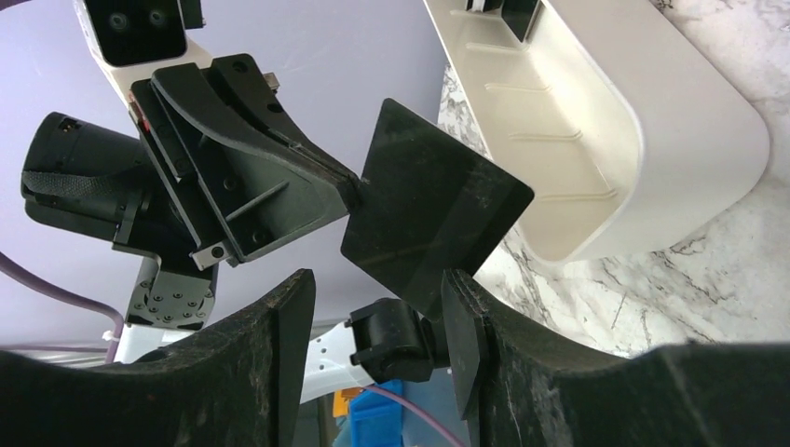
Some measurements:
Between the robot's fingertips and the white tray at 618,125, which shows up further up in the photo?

the white tray at 618,125

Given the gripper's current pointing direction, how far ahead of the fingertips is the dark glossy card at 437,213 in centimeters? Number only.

1.4

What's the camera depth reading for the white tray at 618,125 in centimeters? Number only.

26.8

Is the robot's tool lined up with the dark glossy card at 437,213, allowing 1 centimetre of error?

no

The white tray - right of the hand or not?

yes

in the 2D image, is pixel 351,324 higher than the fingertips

no

